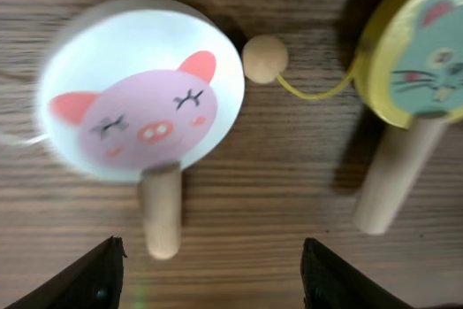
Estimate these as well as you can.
What's the hand-relative offset to the white disc in mm? Answer in a sentence.
Answer:
I can touch the white disc with my fingertips by moving 15 mm left, 57 mm up and 10 mm back.
